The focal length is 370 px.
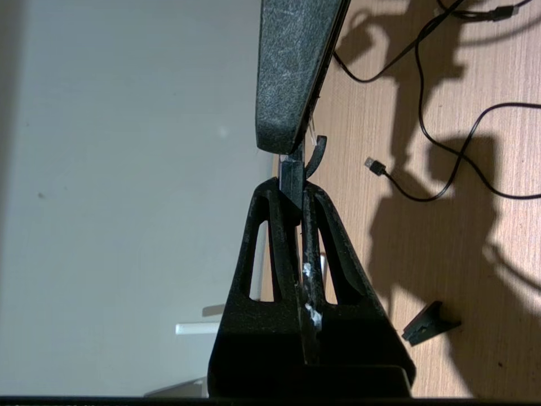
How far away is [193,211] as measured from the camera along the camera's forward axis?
552 mm

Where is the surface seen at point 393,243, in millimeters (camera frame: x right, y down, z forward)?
(158, 53, 479)

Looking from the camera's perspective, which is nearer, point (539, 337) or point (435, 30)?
point (539, 337)

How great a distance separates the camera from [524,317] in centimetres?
36.8

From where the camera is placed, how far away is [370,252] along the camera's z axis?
0.501 metres

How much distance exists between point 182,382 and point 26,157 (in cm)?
37.9

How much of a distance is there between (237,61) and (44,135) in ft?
1.059

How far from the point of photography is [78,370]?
442 millimetres

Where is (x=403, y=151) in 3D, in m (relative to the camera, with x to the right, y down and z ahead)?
(0.171, -0.066, 0.479)

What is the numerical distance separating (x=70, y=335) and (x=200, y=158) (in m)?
0.296

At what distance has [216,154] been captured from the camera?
580 mm

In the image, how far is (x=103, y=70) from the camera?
0.461 m

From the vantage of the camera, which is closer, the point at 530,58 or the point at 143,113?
the point at 530,58

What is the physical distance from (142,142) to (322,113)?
278mm

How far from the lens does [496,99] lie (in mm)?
404

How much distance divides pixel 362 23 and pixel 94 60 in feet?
1.233

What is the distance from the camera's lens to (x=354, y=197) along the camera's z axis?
0.529 meters

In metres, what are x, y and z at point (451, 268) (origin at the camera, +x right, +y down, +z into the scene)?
(0.206, 0.075, 0.424)

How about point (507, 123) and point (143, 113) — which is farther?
point (143, 113)

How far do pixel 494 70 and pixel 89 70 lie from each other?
471mm

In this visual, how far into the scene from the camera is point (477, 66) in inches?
16.56
